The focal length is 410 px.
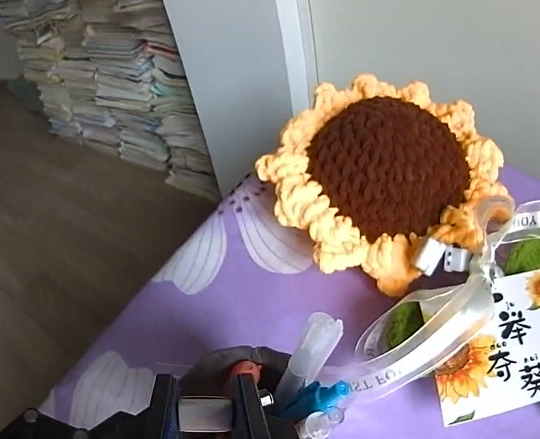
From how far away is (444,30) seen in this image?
19.73 inches

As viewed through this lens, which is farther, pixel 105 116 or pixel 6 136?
pixel 6 136

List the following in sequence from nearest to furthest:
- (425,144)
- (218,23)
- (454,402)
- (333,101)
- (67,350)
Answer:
(454,402) → (425,144) → (333,101) → (218,23) → (67,350)

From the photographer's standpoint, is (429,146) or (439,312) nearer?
(439,312)

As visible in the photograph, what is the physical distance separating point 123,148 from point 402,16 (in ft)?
3.377

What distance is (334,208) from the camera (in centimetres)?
30.1

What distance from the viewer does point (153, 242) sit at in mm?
1057

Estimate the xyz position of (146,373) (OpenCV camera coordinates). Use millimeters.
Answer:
(-87, 109, 267)

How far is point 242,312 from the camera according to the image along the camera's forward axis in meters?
0.296

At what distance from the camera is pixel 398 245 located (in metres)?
0.281

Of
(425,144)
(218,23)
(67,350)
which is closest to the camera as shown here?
(425,144)

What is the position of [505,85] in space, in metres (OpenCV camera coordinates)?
(0.344, -0.203, 0.499)

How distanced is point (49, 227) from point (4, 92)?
5.084ft

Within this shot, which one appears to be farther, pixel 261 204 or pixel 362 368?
pixel 261 204

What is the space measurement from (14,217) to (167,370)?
1246 mm

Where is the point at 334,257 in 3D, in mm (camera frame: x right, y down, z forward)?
(44, 25, 277)

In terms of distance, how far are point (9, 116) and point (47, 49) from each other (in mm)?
943

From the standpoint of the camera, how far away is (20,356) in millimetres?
842

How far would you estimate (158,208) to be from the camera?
114.4cm

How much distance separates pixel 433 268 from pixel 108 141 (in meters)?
1.284

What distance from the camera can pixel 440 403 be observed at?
0.692 feet

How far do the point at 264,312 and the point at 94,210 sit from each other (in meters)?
1.033

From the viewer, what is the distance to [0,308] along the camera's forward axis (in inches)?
37.25
